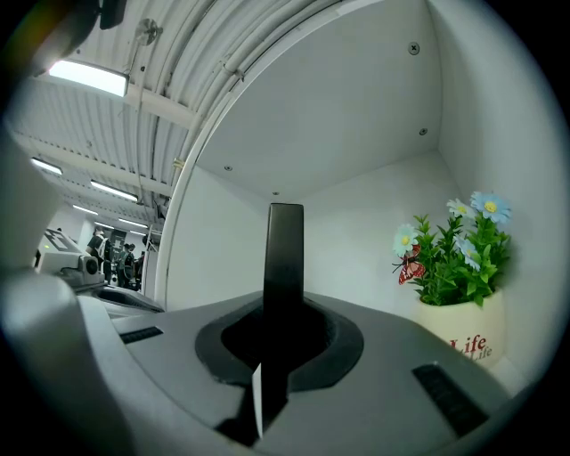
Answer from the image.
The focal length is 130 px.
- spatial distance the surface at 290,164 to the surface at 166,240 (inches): 9.4
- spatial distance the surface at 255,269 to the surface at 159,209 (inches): 158.4
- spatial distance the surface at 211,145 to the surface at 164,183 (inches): 131.2
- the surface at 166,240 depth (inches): 6.4
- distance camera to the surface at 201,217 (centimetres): 21.1
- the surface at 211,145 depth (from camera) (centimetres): 17.9
